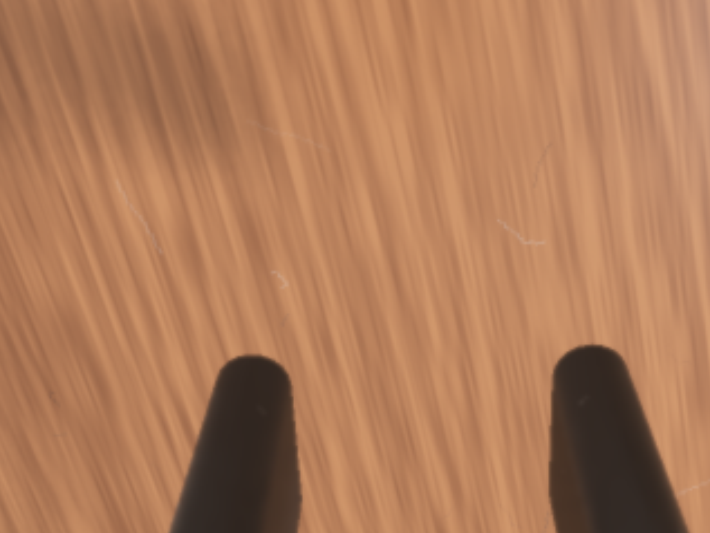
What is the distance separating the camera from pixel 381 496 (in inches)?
7.67

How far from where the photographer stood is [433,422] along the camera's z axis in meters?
0.186

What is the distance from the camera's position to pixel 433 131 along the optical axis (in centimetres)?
16.0

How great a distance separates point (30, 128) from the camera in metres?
0.164

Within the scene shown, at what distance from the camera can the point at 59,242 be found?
0.174m

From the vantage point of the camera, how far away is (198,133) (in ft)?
0.534

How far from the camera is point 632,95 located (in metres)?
0.155

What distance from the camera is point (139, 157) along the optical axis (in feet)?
0.543

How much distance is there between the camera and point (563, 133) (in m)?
0.158
